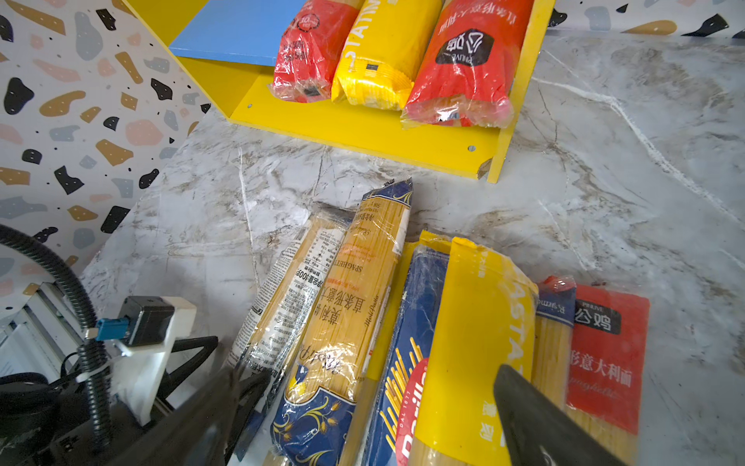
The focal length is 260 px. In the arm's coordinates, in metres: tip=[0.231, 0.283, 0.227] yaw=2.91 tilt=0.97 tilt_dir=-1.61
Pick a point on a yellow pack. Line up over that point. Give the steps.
Yellow pack: at (476, 323)
Spot straight below the gripper: (412, 375)
Offset right in the image ≈ 0.056 m
Offset up in the image ≈ 0.035 m
Image right, in the arm's axes = (cos(yaw), sin(yaw)) = (cos(2.91), sin(2.91)) = (-0.973, 0.230)
Image up, in the arm's axes = (-sin(yaw), cos(yaw)) = (-0.230, -0.973)
Move = offset right · image right + offset up · image up = 0.056 · (-0.973, 0.230) + 0.035 · (-0.230, -0.973) = (-0.063, -0.021) m
Goal = tip + move = (0.231, 0.283) + (-0.063, -0.021) = (0.168, 0.262) m
Length of the move = √((-0.063)² + (-0.021)²) = 0.066 m
Lined up before the move (within 0.02 m)? 0.066 ≥ 0.02, so no
